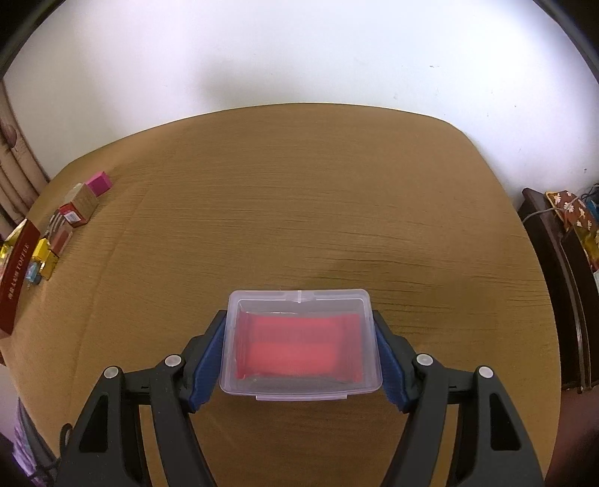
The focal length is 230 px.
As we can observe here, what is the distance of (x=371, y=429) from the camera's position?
95mm

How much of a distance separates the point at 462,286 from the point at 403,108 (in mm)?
354

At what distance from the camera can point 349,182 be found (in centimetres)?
20.3

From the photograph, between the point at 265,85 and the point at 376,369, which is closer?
the point at 376,369

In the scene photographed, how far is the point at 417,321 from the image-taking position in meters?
0.129

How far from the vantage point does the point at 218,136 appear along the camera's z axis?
27.5cm

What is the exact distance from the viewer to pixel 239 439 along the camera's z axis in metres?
0.094

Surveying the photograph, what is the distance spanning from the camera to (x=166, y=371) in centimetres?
6.3

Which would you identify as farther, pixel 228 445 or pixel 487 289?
pixel 487 289

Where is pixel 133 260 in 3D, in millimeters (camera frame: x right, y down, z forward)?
(-151, 7, 166)

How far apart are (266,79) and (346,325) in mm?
422

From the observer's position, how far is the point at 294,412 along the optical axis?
10.4cm

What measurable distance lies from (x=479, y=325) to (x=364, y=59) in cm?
40.7

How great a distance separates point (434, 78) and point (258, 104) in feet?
1.090

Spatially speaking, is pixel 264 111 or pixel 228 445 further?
pixel 264 111

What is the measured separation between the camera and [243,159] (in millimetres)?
233

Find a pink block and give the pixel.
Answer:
(99,184)

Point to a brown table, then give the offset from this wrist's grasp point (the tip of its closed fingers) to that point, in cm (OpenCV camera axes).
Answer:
[337,195], offset (2.9, -8.7, 6.5)

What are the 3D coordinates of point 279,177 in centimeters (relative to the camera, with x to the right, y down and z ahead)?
(-2.2, -7.3, 21.1)
